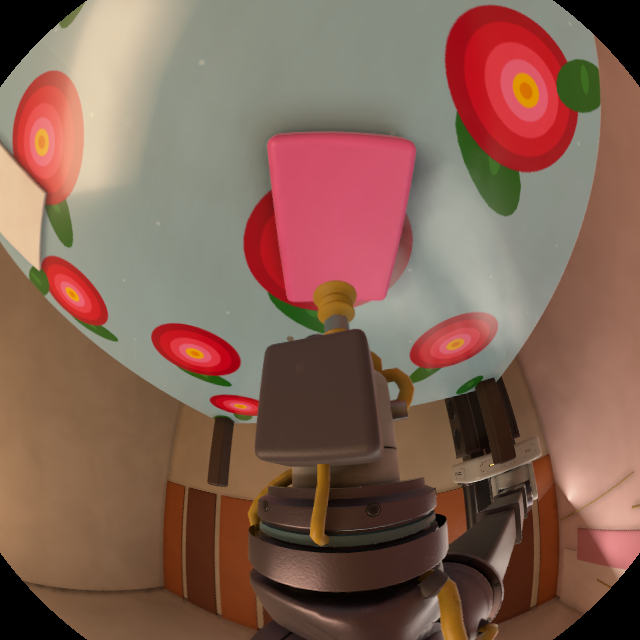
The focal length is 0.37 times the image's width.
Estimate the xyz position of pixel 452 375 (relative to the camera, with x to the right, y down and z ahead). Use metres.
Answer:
(0.310, 0.130, 0.489)

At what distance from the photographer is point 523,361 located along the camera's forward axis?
121.0 cm

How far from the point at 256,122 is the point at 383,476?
227mm

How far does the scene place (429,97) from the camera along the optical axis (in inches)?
4.51

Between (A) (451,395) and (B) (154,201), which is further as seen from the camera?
(A) (451,395)

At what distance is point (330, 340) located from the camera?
0.066m

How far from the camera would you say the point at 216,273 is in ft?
0.841

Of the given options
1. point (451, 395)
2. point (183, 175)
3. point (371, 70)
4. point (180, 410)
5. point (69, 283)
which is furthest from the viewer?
point (180, 410)

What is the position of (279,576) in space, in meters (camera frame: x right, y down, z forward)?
(-0.010, 0.065, 0.034)

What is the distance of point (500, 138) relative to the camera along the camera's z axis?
127 mm

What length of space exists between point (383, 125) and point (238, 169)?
0.125 metres

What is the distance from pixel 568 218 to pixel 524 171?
12.3 cm

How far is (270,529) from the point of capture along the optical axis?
0.049 meters

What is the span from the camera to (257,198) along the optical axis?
0.626ft

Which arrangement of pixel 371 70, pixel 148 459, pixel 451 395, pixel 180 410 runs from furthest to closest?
pixel 180 410 > pixel 148 459 > pixel 451 395 > pixel 371 70

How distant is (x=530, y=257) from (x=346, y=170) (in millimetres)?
280

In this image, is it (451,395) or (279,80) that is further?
(451,395)

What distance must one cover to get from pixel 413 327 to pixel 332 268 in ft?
0.616

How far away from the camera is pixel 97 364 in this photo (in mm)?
1177

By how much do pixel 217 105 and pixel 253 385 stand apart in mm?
492

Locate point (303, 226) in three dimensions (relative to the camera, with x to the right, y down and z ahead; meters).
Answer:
(-0.013, -0.076, 0.185)

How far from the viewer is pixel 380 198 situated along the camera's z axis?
0.539 feet

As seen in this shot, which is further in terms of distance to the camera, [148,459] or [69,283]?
[148,459]
